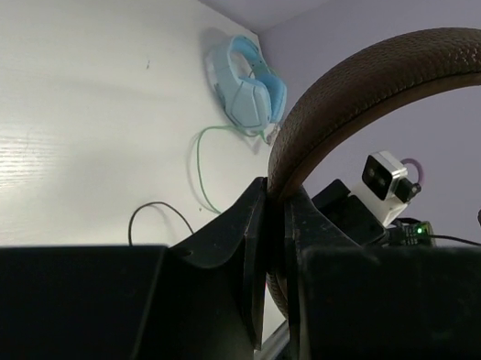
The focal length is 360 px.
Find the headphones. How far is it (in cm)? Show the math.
Pixel: (253, 101)
Edges: (226, 41), (268, 124)
Size in the image = √((268 − 226)² + (124 − 41)²) = 93 px
Physical size ≈ 18.6 cm
Depth = focal length × physical size ÷ size in the image = 360 × 18.6 ÷ 93 = 72.0 cm
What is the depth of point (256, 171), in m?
0.80
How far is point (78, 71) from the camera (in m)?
0.45
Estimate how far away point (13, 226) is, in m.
0.34
